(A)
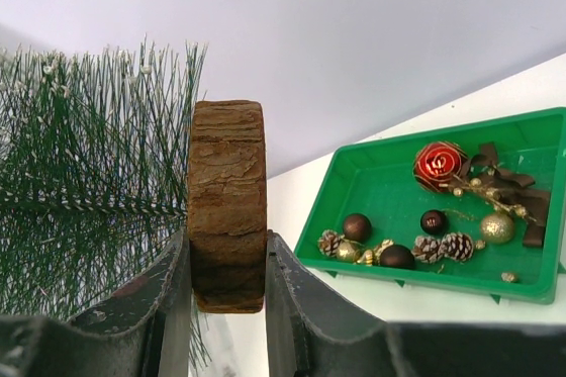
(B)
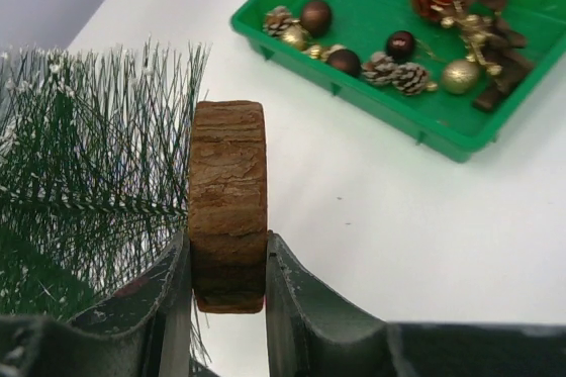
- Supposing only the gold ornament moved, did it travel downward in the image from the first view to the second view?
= no
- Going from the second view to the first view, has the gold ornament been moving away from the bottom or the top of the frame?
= the top
